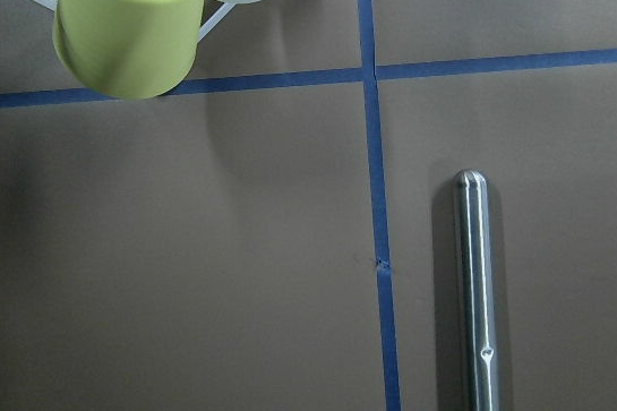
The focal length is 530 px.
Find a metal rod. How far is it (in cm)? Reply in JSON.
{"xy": [471, 185], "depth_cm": 34.7}
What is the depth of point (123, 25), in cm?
22.6
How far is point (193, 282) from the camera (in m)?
0.368
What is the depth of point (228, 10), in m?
0.367
